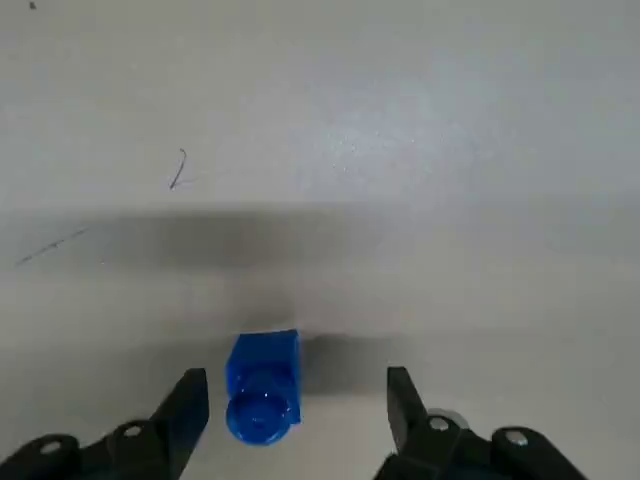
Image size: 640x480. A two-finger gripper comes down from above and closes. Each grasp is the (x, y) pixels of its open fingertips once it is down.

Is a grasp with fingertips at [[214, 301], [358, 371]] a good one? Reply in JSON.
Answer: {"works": false, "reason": "slips"}

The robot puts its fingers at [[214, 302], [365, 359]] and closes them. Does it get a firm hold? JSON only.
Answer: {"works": false, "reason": "slips"}

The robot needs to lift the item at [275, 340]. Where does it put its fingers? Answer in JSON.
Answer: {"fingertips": [[207, 385], [322, 370]]}

